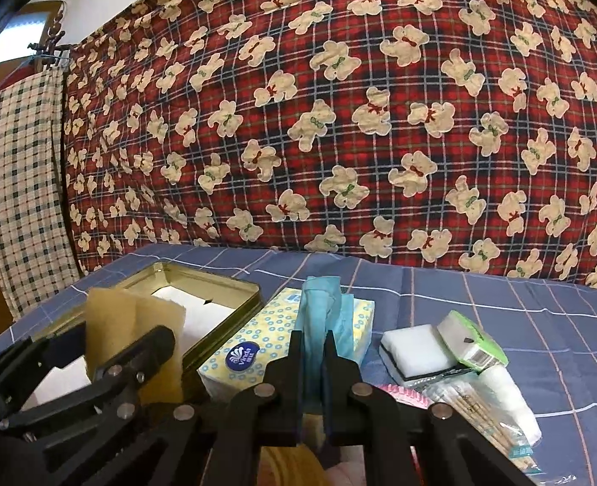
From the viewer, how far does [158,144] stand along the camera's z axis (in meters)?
0.483

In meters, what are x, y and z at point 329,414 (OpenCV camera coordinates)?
(0.009, 0.052, 0.067)

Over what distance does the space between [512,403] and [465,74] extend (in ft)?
1.373

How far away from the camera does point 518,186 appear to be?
0.305 meters

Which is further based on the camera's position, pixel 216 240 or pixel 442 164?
pixel 216 240

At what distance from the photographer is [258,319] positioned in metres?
0.202

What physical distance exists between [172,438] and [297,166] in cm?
40.3

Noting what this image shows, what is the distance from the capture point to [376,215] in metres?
0.403

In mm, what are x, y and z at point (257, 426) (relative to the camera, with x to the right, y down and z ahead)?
(-13, 52, 61)

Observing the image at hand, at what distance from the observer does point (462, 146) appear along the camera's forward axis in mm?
317

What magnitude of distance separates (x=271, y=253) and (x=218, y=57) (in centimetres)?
39.7

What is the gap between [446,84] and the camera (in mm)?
289

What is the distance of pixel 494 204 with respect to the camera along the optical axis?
33.2 centimetres

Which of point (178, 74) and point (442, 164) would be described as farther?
point (178, 74)

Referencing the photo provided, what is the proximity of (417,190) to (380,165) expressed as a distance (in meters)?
0.068

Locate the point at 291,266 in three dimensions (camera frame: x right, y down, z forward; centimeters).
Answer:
(-1.1, 3.9, 42.7)

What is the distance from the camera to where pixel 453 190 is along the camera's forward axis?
0.349 meters

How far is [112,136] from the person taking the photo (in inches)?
20.29

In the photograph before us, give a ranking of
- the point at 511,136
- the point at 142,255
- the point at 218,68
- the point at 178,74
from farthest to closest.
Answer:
1. the point at 142,255
2. the point at 178,74
3. the point at 218,68
4. the point at 511,136

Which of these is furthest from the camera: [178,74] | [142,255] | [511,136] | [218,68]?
[142,255]

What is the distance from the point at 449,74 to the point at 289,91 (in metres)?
0.248

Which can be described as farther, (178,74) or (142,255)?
(142,255)

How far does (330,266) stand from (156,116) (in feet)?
1.599
